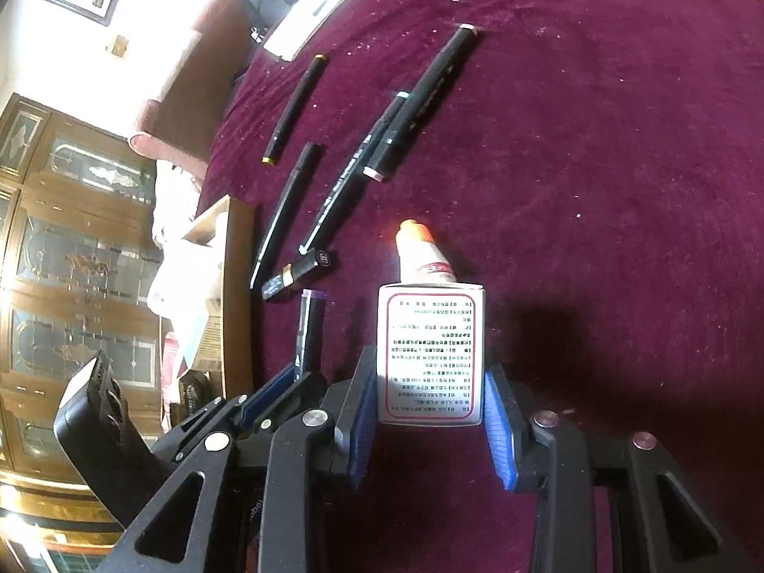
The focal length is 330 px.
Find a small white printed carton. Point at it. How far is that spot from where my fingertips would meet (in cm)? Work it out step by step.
Where the fingertips would meet: pixel (427, 358), depth ~ 12.9 cm
Small white printed carton: pixel (430, 356), depth ~ 9.4 cm
Ahead = object depth - fingertip depth = 9.4 - 12.9 = -3.5 cm
Right of the fingertips ~ 0.0 cm
Down from the fingertips ~ -1.1 cm
Straight-line distance = sqrt(ahead**2 + right**2 + down**2) = sqrt((-3.5)**2 + 0.0**2 + (-1.1)**2) = 3.7 cm
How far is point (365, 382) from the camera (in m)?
0.094
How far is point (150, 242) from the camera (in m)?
2.309
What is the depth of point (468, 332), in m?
0.094
